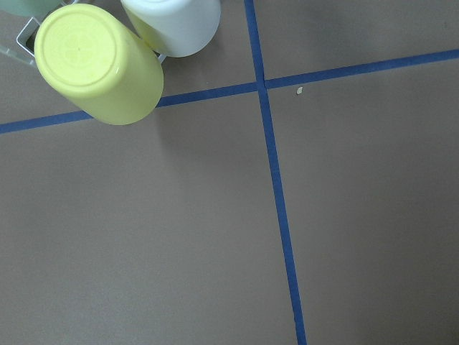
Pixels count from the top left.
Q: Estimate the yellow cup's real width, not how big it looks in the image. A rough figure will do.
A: 6 centimeters
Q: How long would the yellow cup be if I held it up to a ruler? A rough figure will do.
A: 10 centimeters
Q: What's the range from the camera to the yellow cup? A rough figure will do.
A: 20 centimeters
